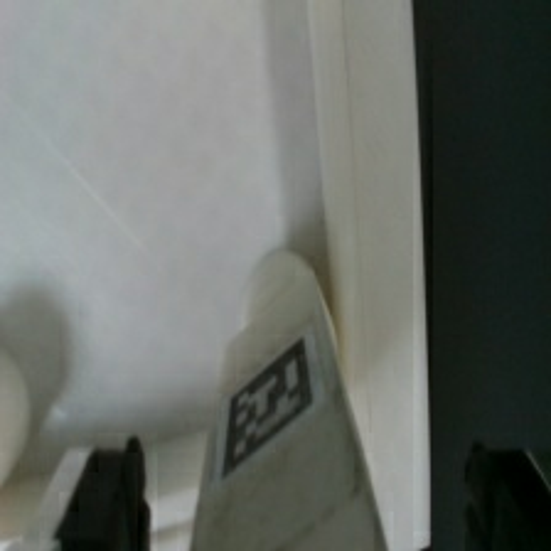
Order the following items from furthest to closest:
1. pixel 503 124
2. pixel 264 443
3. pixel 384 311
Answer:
pixel 503 124
pixel 384 311
pixel 264 443

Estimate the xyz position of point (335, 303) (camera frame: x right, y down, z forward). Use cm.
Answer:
(2.0, 0.6, 13.6)

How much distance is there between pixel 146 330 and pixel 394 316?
9.0 cm

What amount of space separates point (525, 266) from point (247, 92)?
117 millimetres

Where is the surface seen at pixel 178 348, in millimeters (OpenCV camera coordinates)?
(-39, 17, 149)

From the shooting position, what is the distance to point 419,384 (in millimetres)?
129

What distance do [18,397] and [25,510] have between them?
0.075ft

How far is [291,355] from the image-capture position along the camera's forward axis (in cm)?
9.5

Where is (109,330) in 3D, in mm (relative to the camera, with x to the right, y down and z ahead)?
(-64, 13, 147)

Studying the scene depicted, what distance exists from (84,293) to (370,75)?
110mm

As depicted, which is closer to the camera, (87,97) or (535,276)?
(87,97)

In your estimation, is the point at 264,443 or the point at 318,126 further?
the point at 318,126

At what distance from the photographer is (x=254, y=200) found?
144 mm

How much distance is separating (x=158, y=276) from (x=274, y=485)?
0.091 metres

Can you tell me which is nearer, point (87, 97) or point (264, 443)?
point (264, 443)

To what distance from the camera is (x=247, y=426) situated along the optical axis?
3.36 inches

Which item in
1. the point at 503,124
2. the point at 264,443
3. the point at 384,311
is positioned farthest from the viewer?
the point at 503,124

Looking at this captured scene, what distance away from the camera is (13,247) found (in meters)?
0.141

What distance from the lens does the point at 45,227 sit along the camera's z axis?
5.53 inches

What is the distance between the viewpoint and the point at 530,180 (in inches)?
5.99

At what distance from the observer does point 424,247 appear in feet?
0.500

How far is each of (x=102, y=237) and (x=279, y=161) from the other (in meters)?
0.067

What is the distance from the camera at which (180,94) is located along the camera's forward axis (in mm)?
138
